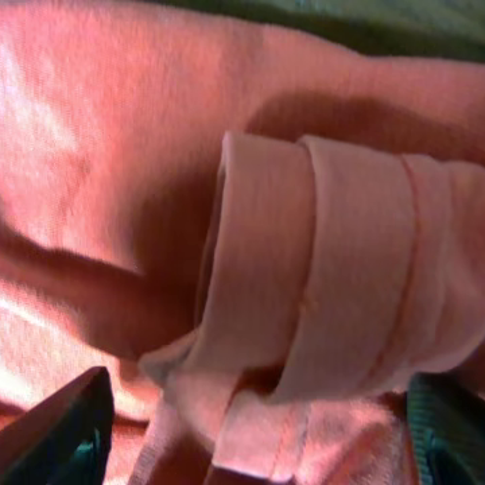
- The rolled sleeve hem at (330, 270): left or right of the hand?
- Right
